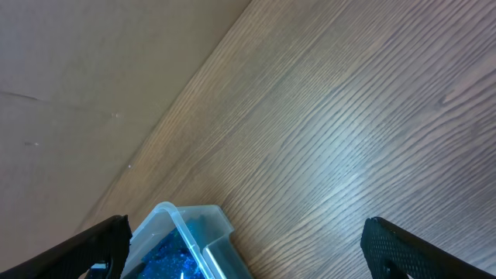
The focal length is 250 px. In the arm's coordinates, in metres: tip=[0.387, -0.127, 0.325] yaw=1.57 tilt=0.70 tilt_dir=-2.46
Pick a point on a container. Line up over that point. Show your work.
Container: pixel (221, 264)
Going straight down, the gripper lands at: (348, 179)
Error right in the image ≈ -0.179 m
Error up in the image ≈ -0.133 m
Image right, in the arm's axes = (cos(yaw), sin(yaw)) = (cos(1.57), sin(1.57)) = (0.001, 1.000)
Image up, in the arm's axes = (-sin(yaw), cos(yaw)) = (-1.000, 0.001)
Move = error right × image right + error up × image up = -0.179 × (0.001, 1.000) + (-0.133) × (-1.000, 0.001) = (0.133, -0.179) m
Target = tip + move = (0.387, -0.127) + (0.133, -0.179) = (0.520, -0.306) m
Distance to move = √(0.133² + (-0.179)²) = 0.223 m
Lined up before the move (within 0.02 m)? 0.223 ≥ 0.02, so no
